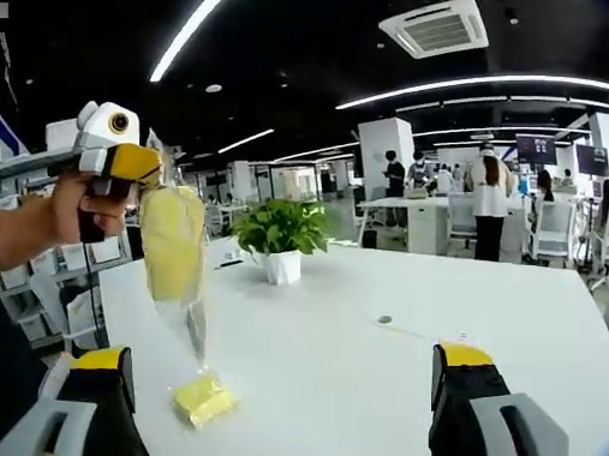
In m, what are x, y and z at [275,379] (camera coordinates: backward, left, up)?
(-0.424, 0.051, -0.293)

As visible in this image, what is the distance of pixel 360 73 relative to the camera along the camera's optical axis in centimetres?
316.2

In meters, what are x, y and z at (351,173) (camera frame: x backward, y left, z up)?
(-5.972, -1.141, 1.323)

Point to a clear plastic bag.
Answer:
(174, 256)

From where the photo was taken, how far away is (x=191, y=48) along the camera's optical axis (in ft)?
6.692

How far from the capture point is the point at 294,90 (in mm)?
3654

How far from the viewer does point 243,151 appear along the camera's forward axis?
573.5 cm

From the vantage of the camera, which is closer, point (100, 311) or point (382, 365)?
point (382, 365)

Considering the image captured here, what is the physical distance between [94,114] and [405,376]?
618 millimetres

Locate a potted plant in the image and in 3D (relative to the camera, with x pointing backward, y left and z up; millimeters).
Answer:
(279, 238), at (-864, 86, -35)

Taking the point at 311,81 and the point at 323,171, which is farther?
the point at 323,171

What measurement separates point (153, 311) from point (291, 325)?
0.512 m

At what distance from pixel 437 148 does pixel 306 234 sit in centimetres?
651.5

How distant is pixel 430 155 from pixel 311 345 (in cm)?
670.0

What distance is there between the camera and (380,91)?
366.9 cm

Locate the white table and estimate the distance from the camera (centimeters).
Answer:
(377,413), 31.4 centimeters

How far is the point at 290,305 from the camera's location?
29.40 inches

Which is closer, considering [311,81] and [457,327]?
[457,327]

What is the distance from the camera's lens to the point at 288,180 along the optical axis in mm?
5867

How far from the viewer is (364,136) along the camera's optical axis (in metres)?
5.620
